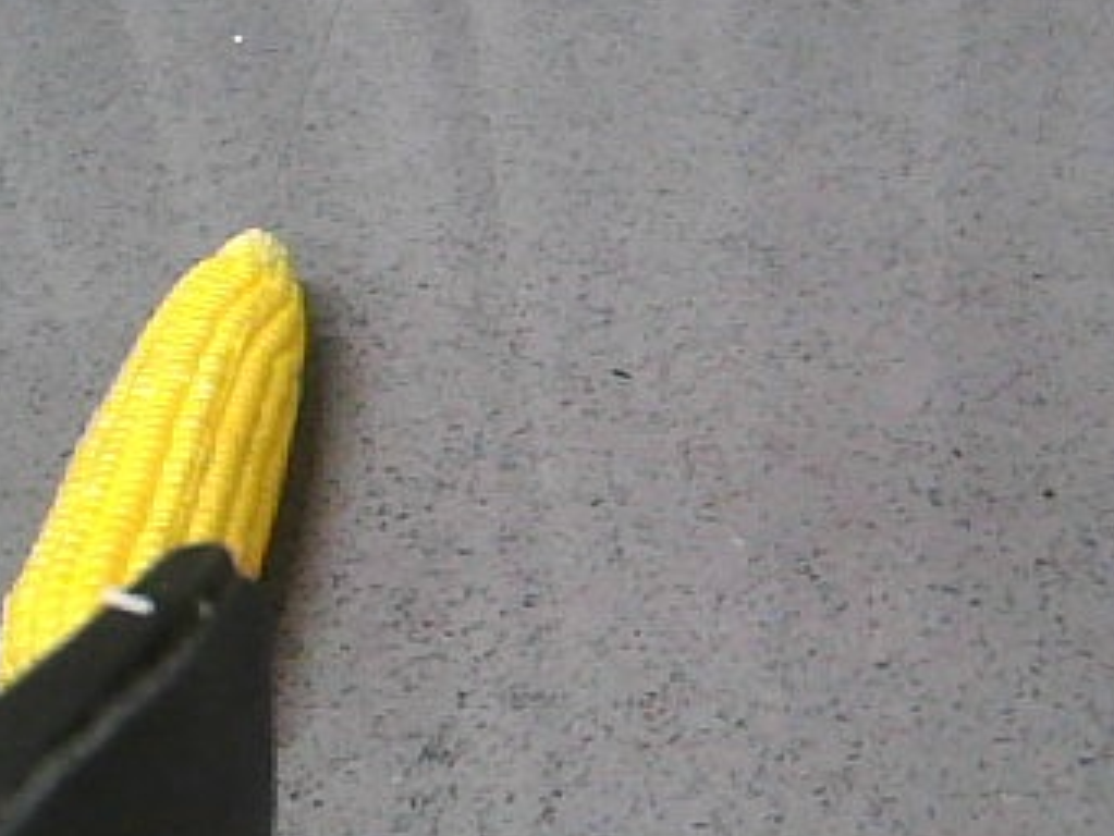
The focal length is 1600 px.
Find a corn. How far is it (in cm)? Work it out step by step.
Position in the image: (184, 449)
Endpoints: (83, 440), (270, 526)
Size in the image = sqrt((270 - 83)^2 + (526 - 440)^2) = 206 px
Real size ≈ 4.8 cm
Depth = focal length * real size / size in the image = 1600 * 4.8 / 206 = 37.3 cm
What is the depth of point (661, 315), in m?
0.49
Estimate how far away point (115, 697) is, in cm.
9.0
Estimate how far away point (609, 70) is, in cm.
61.6
